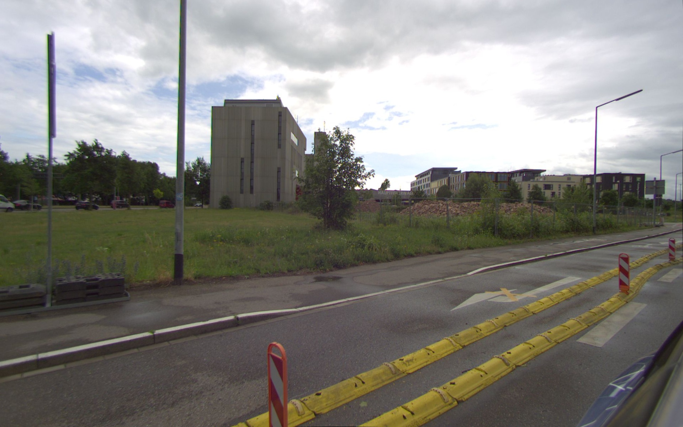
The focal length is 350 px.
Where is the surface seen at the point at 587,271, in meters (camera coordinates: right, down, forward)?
(6.14, 1.46, 8.67)

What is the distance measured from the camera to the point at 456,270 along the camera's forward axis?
350 inches

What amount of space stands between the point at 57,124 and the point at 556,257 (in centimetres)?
1365

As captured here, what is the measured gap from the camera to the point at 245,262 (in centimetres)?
811

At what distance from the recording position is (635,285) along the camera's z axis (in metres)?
6.91

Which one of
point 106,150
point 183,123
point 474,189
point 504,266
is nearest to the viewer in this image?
point 183,123

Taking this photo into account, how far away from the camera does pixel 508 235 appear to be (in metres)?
16.6

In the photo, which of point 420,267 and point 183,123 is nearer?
point 183,123

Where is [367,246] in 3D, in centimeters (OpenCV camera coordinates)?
(89, 104, 1039)

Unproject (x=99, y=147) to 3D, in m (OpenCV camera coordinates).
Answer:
(-35.70, -8.98, 53.15)

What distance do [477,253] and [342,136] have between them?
9.57 metres

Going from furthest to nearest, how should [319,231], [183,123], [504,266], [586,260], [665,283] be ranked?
1. [319,231]
2. [586,260]
3. [504,266]
4. [665,283]
5. [183,123]

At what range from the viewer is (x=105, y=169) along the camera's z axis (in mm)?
54441

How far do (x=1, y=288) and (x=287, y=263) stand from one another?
4931 millimetres

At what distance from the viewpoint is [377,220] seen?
26.2m

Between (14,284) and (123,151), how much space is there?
2680 inches

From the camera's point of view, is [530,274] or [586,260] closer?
[530,274]

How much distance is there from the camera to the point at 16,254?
9333 mm

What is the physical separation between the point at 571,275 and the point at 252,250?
27.6 ft

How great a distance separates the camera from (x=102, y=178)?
5326 cm

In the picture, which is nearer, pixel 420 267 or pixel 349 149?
pixel 420 267

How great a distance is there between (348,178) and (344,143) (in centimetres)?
176

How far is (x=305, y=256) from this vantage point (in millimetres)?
9208
